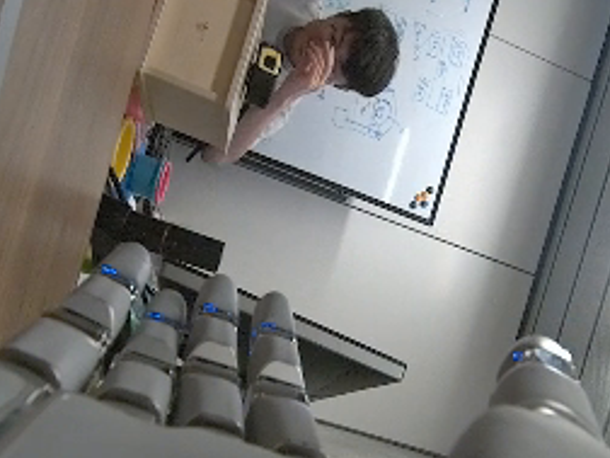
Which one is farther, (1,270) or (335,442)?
(335,442)

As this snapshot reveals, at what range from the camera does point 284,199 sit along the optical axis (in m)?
2.24

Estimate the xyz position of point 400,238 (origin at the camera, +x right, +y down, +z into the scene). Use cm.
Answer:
(41.7, 4.7, 230.6)

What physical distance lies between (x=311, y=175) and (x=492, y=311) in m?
1.03

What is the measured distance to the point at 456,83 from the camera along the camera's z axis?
6.946 feet

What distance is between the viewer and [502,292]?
2.37m

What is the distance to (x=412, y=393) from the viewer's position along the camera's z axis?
230.0 centimetres

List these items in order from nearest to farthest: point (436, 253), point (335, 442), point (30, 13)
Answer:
point (30, 13), point (335, 442), point (436, 253)

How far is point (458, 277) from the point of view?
2.34 meters

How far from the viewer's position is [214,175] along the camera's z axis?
86.72 inches

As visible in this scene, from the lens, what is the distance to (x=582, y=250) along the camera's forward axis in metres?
2.15

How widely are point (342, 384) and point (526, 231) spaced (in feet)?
5.98

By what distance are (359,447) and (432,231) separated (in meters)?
0.91

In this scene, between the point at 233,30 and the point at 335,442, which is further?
the point at 335,442

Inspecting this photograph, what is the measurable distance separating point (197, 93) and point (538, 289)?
2.12 meters

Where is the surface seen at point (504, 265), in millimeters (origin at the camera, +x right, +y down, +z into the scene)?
(902, 158, 2373)

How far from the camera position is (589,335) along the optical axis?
6.421ft

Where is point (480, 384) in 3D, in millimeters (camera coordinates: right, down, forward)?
(801, 653, 2340)

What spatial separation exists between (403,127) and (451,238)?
548 mm

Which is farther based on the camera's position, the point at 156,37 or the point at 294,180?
the point at 294,180

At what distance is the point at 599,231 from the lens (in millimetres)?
2106

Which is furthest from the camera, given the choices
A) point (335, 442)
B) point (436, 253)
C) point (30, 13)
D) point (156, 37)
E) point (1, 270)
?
point (436, 253)

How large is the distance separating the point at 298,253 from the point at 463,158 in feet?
2.68
